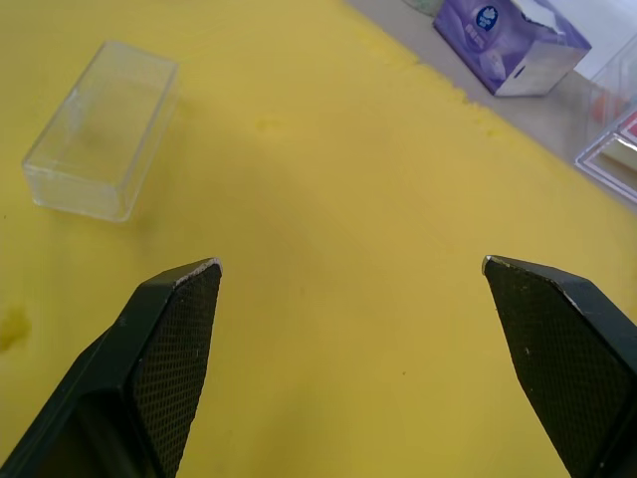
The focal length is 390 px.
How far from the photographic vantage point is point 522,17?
0.328 meters

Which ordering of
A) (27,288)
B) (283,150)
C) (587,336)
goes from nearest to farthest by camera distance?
(587,336) → (27,288) → (283,150)

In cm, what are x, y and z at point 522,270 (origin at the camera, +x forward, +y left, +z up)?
(8.5, -4.4, -0.6)

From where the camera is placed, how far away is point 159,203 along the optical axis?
6.61 inches

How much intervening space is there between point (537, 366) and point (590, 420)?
0.015 m

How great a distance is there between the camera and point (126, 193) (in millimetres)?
156

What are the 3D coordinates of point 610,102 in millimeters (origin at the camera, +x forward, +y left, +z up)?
(374, -280, 135)

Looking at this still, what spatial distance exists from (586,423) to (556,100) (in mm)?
442

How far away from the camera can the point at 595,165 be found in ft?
1.123

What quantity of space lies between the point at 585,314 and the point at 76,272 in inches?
6.12

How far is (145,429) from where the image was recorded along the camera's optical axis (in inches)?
2.38

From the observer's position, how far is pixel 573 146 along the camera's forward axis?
367 millimetres

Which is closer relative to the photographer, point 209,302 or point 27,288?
point 209,302

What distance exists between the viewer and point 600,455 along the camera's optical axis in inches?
2.47

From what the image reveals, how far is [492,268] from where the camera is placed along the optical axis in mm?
100

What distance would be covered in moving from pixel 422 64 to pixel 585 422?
31.3 centimetres

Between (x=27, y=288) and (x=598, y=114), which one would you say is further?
(x=598, y=114)

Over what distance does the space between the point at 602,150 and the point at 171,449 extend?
39.4 cm

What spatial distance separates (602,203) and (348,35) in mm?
236

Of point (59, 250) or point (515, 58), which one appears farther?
point (515, 58)

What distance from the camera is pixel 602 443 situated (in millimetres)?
62

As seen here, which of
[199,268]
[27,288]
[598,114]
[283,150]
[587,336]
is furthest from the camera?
[598,114]

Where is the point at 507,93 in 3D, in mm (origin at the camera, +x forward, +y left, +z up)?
(372, -179, 142)
